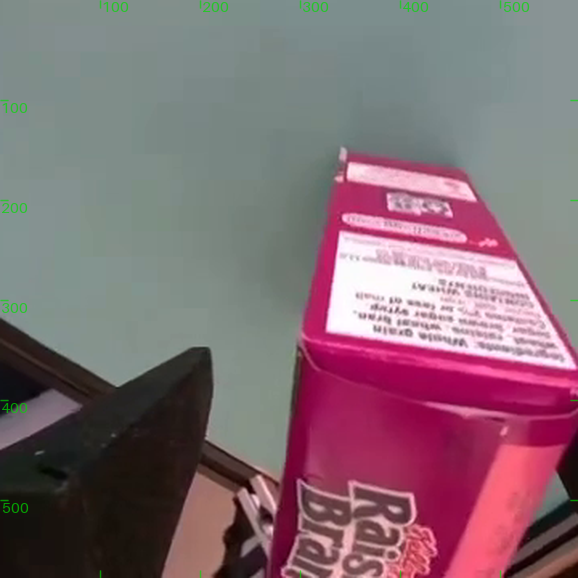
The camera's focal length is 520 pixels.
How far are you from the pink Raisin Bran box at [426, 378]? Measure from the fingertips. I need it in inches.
1.5 inches
